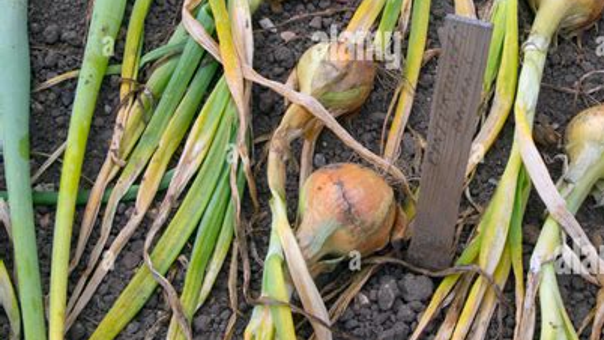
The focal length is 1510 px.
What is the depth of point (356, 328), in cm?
117.5
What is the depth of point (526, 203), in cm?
126.4
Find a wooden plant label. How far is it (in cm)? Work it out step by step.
Pixel: (448, 139)
Edges: (427, 265), (469, 18)
Size in the image = sqrt((469 - 427)^2 + (265 - 18)^2) = 251 px
Real size: about 18.0 cm
Depth = focal length * real size / size in the image = 1510 * 18.0 / 251 = 108.3 cm
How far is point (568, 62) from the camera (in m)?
1.389
